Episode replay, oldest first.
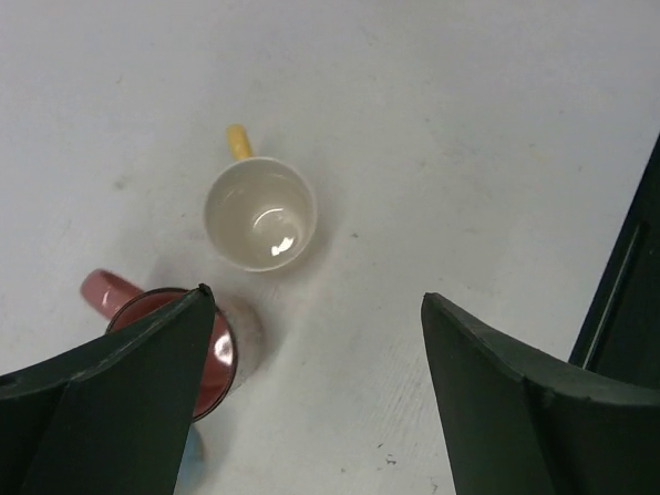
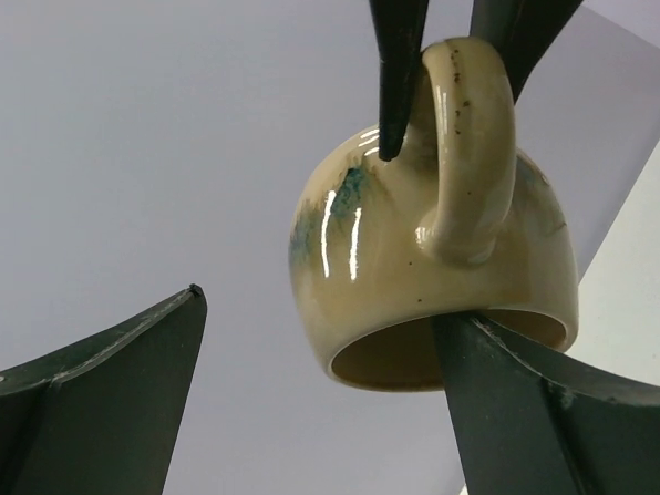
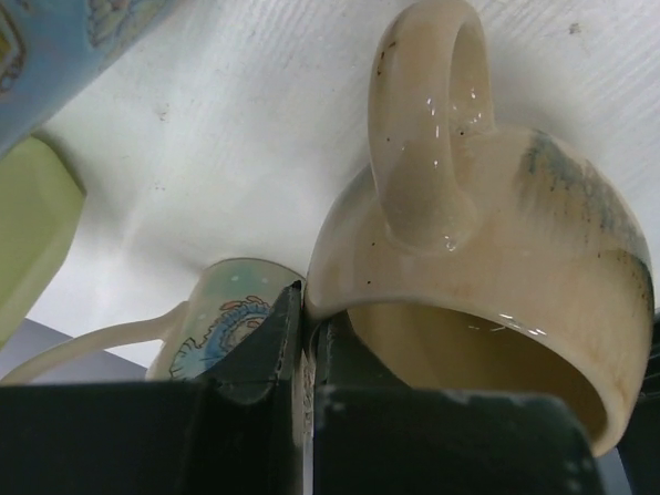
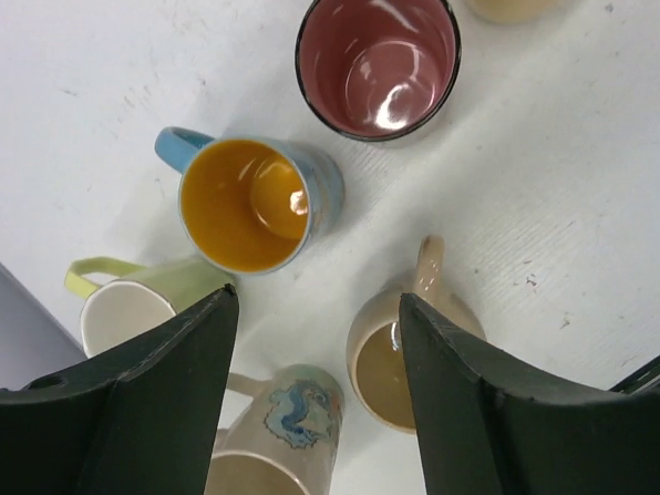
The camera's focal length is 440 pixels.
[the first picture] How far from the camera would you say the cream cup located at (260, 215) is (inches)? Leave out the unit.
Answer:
15.5
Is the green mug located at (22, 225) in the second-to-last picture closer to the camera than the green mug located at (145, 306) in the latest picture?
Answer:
Yes.
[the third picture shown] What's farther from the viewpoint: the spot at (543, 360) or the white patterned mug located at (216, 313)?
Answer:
white patterned mug located at (216, 313)
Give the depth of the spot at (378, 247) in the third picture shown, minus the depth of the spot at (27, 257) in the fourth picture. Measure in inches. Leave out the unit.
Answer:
-13.2
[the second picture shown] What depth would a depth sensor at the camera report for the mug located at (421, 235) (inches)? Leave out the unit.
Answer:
4.6
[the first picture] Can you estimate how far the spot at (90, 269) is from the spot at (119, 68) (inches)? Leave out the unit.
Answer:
7.6
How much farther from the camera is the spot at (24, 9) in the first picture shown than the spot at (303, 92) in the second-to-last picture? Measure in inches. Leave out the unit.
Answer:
10.2
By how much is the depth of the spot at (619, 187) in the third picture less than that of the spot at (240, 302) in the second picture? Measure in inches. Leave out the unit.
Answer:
18.8
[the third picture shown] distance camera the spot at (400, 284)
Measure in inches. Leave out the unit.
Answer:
3.7
